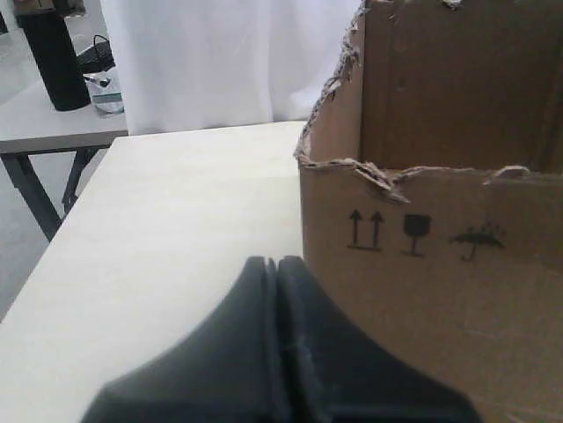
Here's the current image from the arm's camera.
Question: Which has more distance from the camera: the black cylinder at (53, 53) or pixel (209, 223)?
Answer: The black cylinder at (53, 53)

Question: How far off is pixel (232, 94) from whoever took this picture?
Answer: 65.4 cm

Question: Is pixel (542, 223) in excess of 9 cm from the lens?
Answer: Yes

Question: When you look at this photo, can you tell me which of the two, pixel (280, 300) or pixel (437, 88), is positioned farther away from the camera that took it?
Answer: Pixel (437, 88)

